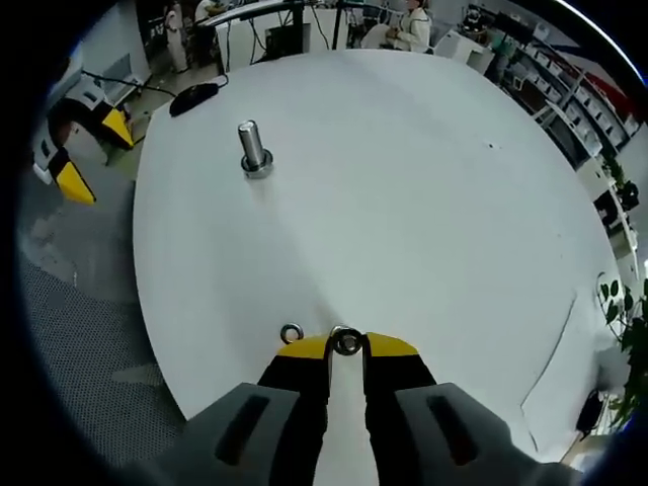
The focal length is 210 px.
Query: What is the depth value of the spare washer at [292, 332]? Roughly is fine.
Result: Around 0.17 m
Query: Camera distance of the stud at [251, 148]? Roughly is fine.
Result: Around 0.19 m
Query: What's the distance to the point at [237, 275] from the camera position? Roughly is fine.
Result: Around 0.18 m
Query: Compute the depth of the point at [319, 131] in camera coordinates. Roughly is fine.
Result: Around 0.27 m
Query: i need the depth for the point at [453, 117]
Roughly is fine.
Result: Around 0.33 m
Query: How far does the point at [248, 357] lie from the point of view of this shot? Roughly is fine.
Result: Around 0.16 m
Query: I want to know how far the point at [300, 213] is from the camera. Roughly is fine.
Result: Around 0.21 m
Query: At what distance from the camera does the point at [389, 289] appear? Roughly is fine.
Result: Around 0.19 m
